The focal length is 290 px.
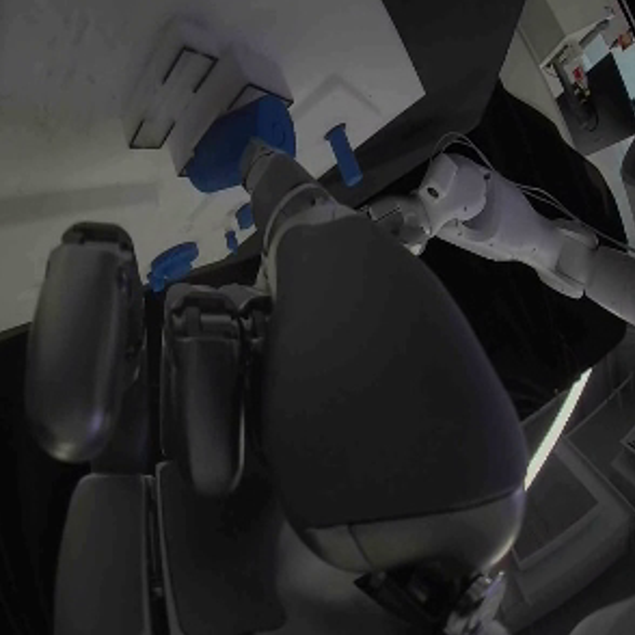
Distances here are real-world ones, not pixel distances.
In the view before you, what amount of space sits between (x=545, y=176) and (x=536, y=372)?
742 mm

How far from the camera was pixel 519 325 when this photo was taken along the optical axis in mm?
1160

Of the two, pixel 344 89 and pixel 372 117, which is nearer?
pixel 344 89

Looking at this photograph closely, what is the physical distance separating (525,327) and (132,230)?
1.47 meters

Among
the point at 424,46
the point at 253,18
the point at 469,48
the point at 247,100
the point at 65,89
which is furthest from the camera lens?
the point at 469,48

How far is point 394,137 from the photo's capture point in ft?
1.15

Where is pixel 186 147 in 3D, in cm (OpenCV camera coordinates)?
(-6.9, -7.0, 13.1)

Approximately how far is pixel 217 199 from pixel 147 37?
0.562ft

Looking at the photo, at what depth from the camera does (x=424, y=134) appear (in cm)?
41.8

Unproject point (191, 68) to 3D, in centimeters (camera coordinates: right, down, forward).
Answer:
(-4.9, -7.7, 8.8)

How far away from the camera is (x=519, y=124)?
986mm

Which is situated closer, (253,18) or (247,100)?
(253,18)

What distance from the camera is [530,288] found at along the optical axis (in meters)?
1.12

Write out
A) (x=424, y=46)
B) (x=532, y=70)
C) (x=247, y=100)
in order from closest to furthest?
1. (x=247, y=100)
2. (x=424, y=46)
3. (x=532, y=70)

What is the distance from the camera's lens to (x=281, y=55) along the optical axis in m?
0.12

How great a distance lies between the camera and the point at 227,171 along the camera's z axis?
0.430ft

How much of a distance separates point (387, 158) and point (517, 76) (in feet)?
4.05

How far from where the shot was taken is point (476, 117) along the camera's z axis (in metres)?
0.48

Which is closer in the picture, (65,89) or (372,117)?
(65,89)

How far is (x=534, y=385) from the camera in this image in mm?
1232

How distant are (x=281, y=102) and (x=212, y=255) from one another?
0.32 metres

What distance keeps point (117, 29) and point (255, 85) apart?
0.203ft

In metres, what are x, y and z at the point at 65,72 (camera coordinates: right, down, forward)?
(-0.092, -0.067, 0.064)
